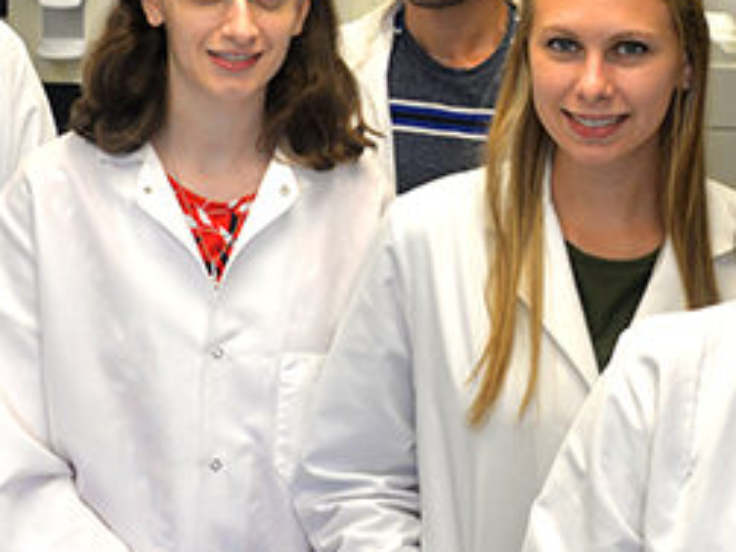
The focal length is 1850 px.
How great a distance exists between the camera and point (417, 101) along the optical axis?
227cm

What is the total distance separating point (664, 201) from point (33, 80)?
863mm

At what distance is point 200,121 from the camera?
188 centimetres

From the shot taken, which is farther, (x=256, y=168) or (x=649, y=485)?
(x=256, y=168)

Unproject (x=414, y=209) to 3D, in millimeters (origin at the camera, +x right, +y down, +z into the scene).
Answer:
(44, -62, 1725)

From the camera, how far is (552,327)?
1663 mm

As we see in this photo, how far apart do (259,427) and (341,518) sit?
0.13 m

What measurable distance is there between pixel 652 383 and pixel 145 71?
0.70 meters

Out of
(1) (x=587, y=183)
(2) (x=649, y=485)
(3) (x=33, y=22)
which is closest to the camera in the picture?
(2) (x=649, y=485)

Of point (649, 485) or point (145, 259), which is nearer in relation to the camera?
point (649, 485)

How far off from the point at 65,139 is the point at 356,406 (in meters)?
0.42

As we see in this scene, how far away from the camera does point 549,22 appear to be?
165 cm

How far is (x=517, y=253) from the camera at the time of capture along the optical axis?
169cm

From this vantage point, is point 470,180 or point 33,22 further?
point 33,22

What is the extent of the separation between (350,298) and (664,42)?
1.37ft

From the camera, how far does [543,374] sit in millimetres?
1673

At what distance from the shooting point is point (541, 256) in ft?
5.53

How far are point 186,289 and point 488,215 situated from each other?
12.9 inches

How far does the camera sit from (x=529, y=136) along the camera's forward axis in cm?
172

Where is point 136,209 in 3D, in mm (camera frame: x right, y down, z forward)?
(-231, -66, 1848)

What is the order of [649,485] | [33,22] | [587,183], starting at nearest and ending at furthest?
[649,485], [587,183], [33,22]

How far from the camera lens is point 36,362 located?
1875 millimetres

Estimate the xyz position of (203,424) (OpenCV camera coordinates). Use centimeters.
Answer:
(-16, 15, 184)
